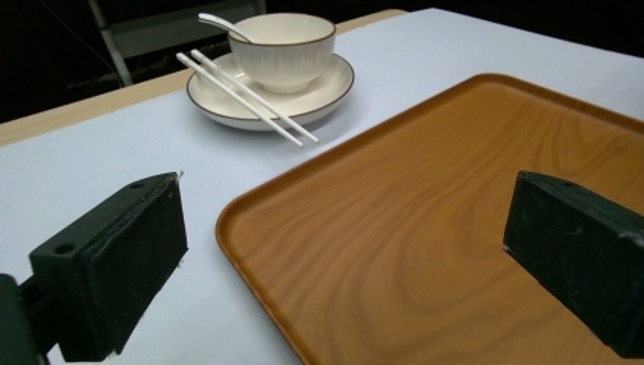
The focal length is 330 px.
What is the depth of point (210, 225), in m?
0.25
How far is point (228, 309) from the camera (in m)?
0.20
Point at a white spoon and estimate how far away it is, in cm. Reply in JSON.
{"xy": [207, 19], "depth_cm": 33.8}
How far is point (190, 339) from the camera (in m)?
0.18
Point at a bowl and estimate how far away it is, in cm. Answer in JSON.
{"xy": [284, 60], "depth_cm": 32.3}
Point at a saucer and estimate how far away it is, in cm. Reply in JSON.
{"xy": [301, 102], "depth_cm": 36.5}
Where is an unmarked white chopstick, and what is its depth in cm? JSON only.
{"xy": [254, 110], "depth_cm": 29.9}
